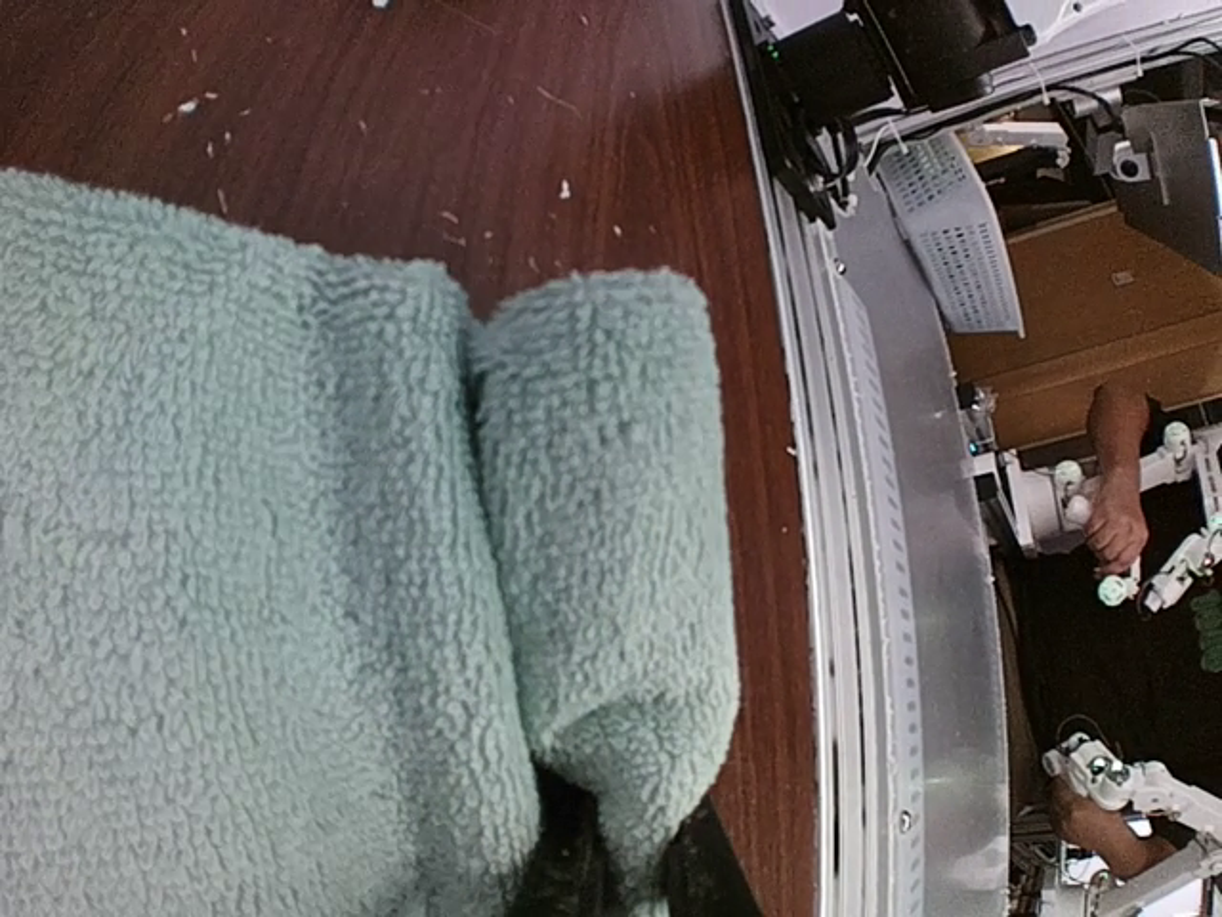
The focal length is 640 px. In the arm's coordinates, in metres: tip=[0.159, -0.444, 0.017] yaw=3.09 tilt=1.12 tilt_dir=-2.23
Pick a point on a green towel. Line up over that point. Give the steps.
Green towel: at (264, 677)
Where the gripper would land: (563, 802)
Error right in the image ≈ -0.061 m
Error up in the image ≈ 0.015 m
Image right, in the arm's axes = (cos(yaw), sin(yaw)) = (cos(3.09), sin(3.09)) = (-0.999, 0.052)
Image up, in the arm's axes = (-sin(yaw), cos(yaw)) = (-0.052, -0.999)
Move = error right × image right + error up × image up = -0.061 × (-0.999, 0.052) + 0.015 × (-0.052, -0.999) = (0.060, -0.018) m
New position = tip + move = (0.159, -0.444) + (0.060, -0.018) = (0.219, -0.462) m
Length of the move = √(0.060² + (-0.018)²) = 0.063 m
Lined up to begin with (within 0.02 m)? 0.063 ≥ 0.02, so no
